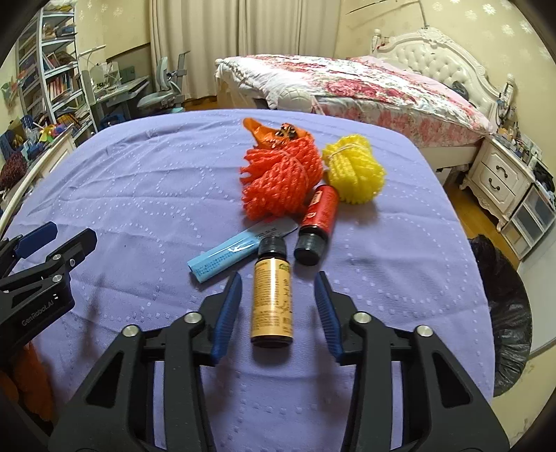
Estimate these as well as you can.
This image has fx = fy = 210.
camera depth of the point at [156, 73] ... 149.9 centimeters.
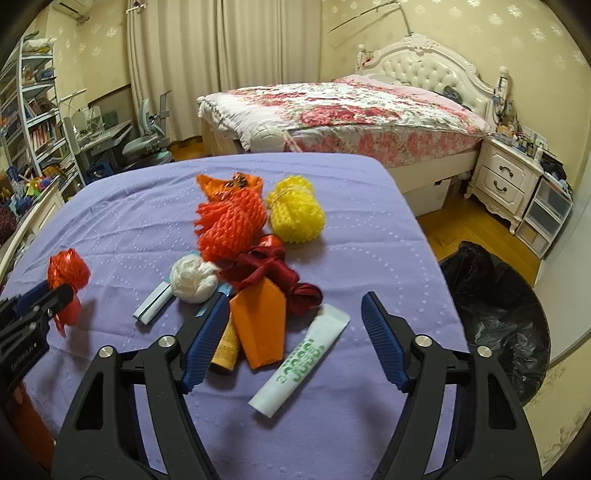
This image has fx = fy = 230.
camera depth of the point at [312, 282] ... 19.2 centimeters.
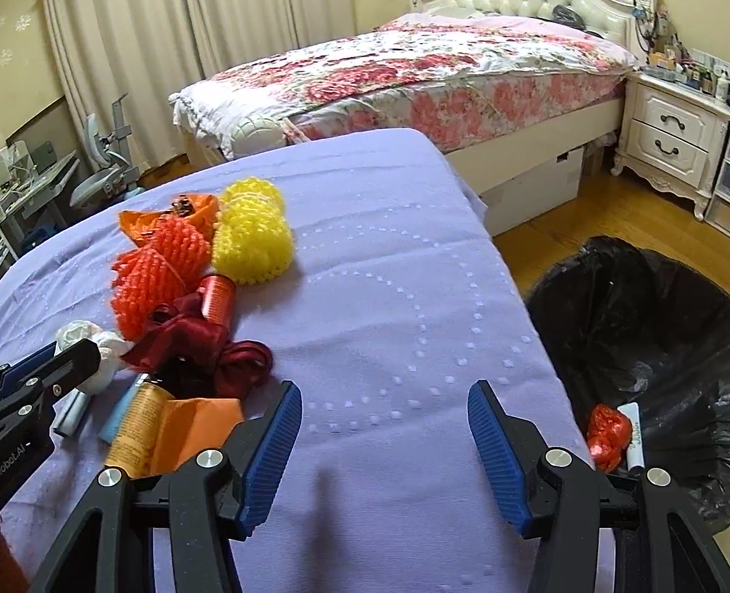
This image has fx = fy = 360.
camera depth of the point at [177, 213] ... 25.0 centimeters.
